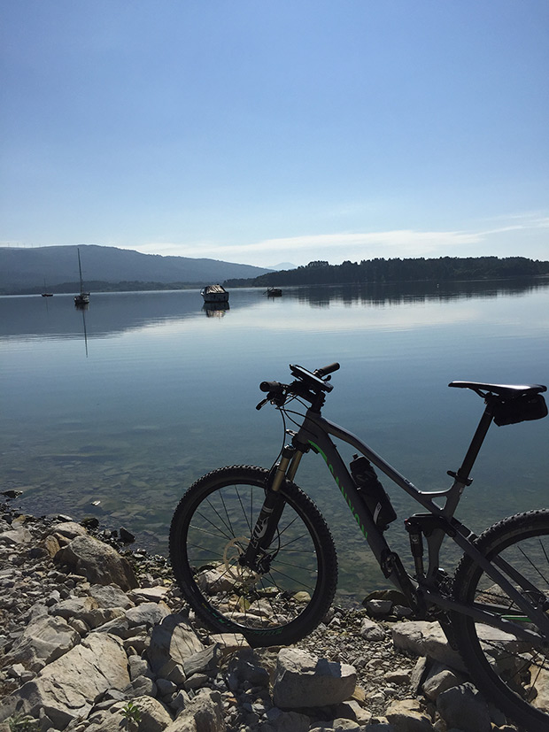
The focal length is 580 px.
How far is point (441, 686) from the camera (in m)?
3.361
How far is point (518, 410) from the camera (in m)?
3.160
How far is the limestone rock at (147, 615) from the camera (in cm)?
409.0
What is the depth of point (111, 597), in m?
4.762
